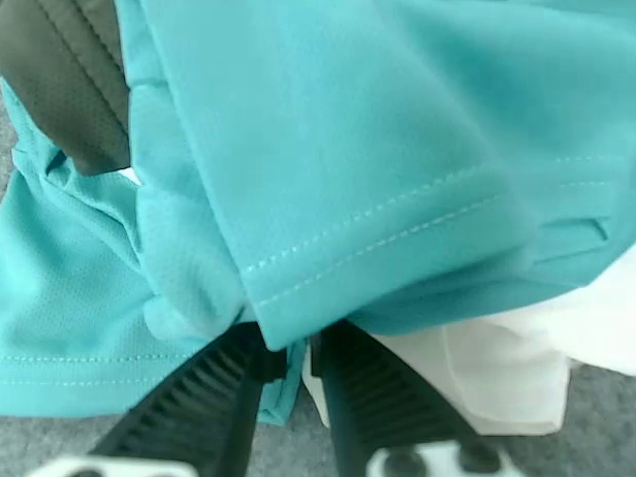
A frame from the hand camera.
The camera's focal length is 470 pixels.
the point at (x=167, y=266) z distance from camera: 105mm
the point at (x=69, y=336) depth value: 139mm
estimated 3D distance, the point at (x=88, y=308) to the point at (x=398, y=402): 100mm
